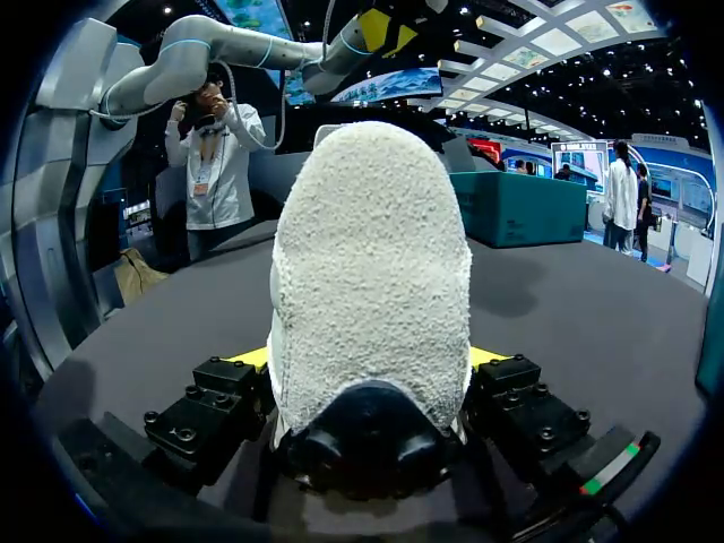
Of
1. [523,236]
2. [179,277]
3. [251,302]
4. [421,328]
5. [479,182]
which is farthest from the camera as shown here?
[479,182]

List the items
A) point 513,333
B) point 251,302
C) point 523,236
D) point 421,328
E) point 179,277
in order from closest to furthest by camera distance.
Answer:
point 421,328 < point 513,333 < point 251,302 < point 179,277 < point 523,236

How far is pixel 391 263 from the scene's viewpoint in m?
0.061

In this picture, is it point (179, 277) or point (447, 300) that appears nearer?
point (447, 300)

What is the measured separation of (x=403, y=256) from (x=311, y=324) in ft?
0.099

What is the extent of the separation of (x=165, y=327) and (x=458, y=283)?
27.6 centimetres

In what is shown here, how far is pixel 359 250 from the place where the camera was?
62 millimetres

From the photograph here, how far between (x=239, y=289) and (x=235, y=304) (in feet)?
0.158

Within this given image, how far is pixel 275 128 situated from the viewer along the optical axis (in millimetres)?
2236

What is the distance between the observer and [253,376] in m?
0.074

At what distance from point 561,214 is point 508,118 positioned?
753.3cm

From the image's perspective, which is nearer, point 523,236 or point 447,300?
point 447,300

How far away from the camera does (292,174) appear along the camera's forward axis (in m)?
2.396

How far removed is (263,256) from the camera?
1.389 feet

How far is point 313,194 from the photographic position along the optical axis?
0.064 metres

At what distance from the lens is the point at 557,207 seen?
0.380 m

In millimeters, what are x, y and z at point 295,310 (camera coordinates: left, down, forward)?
(20, 14, 63)

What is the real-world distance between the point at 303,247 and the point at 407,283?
0.030 metres

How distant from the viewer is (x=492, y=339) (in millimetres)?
163

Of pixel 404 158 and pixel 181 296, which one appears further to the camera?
pixel 181 296

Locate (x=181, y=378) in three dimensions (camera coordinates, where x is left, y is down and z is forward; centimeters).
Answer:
(13.7, 8.7, 12.2)

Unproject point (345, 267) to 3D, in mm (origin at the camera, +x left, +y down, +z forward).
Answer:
(6, 2, 62)

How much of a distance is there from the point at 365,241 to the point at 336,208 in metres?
0.012
